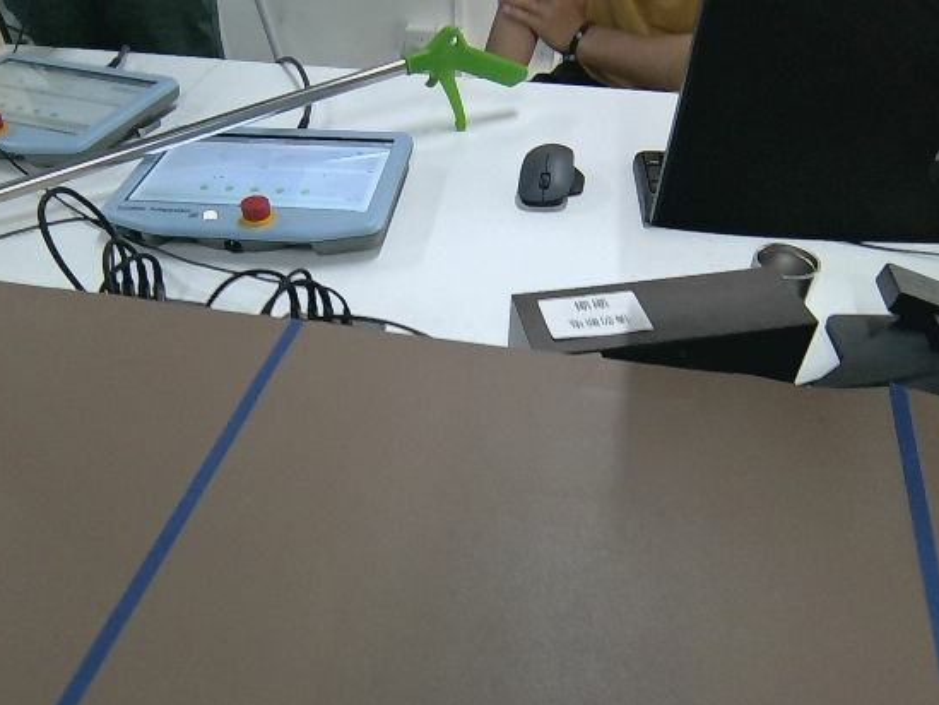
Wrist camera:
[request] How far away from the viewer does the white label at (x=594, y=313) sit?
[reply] Approx. 60.7 cm.
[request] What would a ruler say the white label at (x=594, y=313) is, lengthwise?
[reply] Approx. 7.8 cm.
